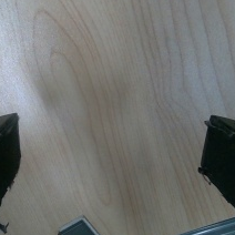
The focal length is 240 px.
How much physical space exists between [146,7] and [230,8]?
0.045m

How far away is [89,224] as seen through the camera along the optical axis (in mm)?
163

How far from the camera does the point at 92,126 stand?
5.65 inches

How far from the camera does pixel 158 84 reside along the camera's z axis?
5.61 inches

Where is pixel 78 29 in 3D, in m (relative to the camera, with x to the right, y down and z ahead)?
(-0.021, -0.047, 0.126)

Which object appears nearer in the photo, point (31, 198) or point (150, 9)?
point (150, 9)

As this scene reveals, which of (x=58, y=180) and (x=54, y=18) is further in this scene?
(x=58, y=180)

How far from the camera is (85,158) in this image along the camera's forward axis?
0.488 feet

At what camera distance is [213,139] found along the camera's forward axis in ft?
0.313

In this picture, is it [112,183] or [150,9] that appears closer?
[150,9]

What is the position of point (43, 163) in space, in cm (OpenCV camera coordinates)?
(-4.6, 2.9, 14.5)

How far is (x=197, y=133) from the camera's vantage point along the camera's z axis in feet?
0.514

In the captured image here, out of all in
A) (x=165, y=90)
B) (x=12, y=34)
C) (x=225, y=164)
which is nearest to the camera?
(x=225, y=164)

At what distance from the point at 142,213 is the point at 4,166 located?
115 millimetres

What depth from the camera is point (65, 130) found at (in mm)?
141

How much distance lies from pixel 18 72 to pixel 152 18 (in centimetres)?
7.8

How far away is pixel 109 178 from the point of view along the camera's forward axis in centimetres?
15.6

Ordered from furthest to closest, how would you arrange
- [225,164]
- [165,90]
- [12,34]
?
[165,90] → [12,34] → [225,164]

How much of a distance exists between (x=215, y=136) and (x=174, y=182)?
79mm

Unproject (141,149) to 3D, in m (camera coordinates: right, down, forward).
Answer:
(0.014, 0.020, 0.153)

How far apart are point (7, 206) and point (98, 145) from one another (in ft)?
0.239

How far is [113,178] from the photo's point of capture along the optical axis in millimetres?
157

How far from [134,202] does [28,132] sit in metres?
0.085
